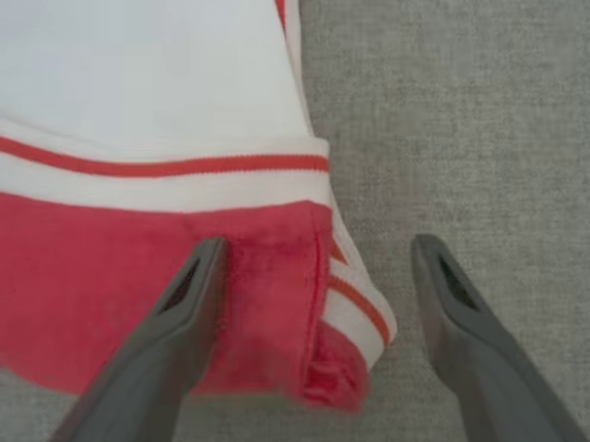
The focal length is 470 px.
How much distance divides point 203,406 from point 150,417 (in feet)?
0.161

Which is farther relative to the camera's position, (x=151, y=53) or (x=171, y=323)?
(x=151, y=53)

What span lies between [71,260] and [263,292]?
5.2cm

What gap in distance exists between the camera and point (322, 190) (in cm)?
11.3

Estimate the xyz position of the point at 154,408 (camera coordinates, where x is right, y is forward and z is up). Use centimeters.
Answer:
(-2.1, 7.1, -2.9)

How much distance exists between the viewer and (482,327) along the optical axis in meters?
0.079

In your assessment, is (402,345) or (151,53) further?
(151,53)

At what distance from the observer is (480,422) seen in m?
0.068

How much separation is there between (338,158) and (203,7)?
0.059 m

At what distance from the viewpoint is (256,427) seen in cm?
11.3

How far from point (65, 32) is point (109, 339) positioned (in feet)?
0.292

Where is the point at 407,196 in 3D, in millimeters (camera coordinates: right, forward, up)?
(30, 119, 7)

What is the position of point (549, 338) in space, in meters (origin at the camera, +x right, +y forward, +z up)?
(0.064, 0.108, -0.029)

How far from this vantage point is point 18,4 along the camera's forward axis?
0.469ft

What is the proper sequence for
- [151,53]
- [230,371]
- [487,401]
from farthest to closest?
[151,53], [230,371], [487,401]

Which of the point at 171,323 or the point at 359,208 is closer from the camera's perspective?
the point at 171,323

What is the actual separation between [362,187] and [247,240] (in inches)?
1.31

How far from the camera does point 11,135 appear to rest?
0.132 m

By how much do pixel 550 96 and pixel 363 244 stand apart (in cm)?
6.7

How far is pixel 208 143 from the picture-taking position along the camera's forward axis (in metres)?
0.124

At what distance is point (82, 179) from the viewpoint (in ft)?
0.415

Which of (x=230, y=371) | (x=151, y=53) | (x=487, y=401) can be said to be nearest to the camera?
(x=487, y=401)

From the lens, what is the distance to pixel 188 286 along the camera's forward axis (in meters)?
0.095
